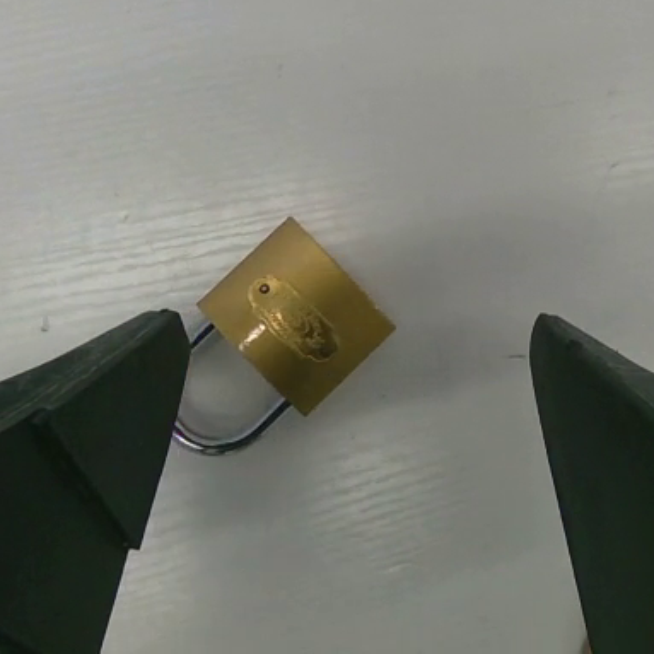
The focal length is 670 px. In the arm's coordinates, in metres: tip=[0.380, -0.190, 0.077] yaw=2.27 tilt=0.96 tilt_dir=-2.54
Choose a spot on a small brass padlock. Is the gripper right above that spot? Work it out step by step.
Small brass padlock: at (287, 304)
Going straight down, the gripper lands at: (340, 314)
Gap right in the image ~ -0.016 m
Gap up in the image ~ 0.003 m
Image right, in the arm's axes = (cos(yaw), sin(yaw)) = (cos(2.27), sin(2.27)) = (-0.644, 0.765)
Image up, in the arm's axes = (-sin(yaw), cos(yaw)) = (-0.765, -0.644)
Move = gap right * image right + gap up * image up = -0.016 * (-0.644, 0.765) + 0.003 * (-0.765, -0.644) = (0.008, -0.014) m
Target = tip + move = (0.380, -0.190) + (0.008, -0.014) = (0.388, -0.204) m
Length of the move = sqrt(0.008**2 + (-0.014)**2) = 0.016 m
Lined up (within 0.02 m)? 0.016 < 0.02, so yes
